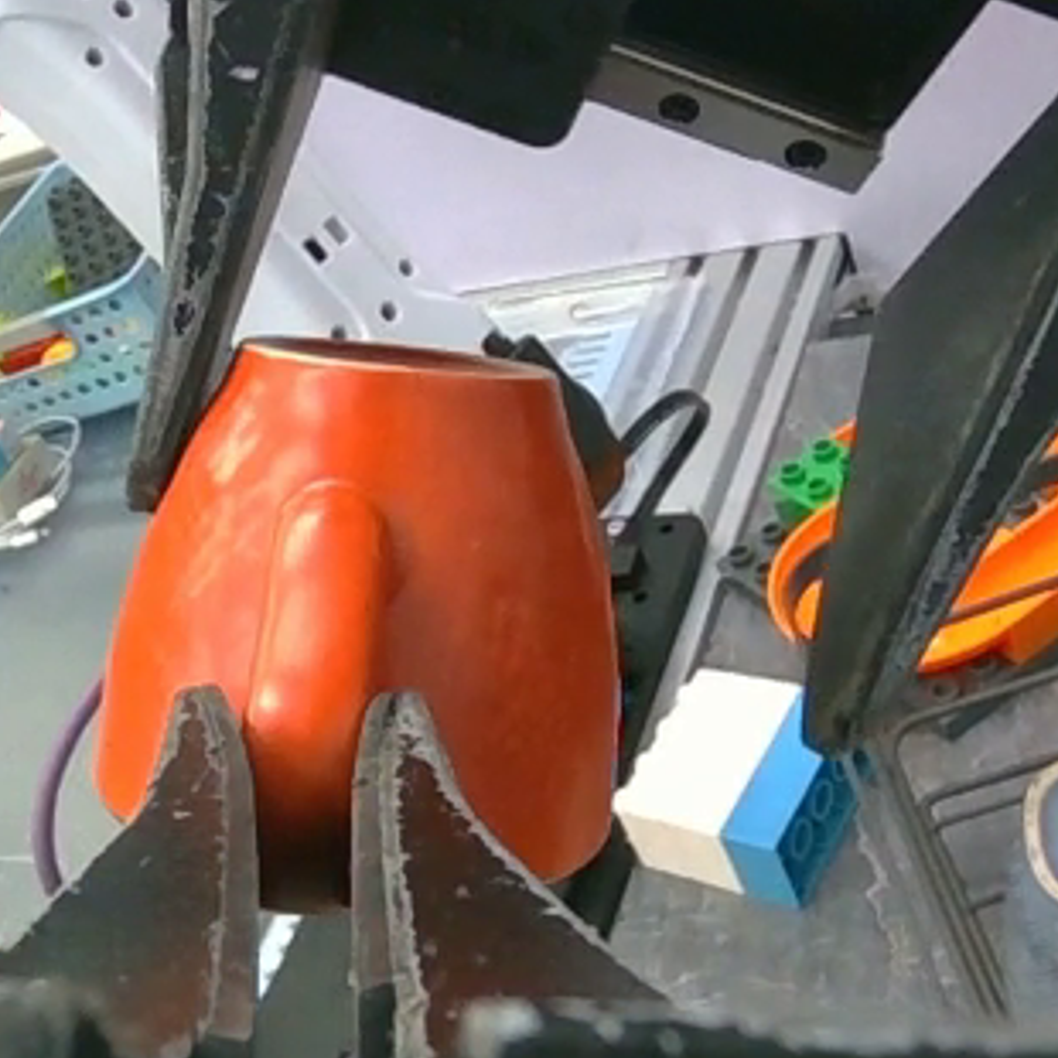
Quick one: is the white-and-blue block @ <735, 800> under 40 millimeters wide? no
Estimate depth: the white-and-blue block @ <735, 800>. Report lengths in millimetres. 462 millimeters
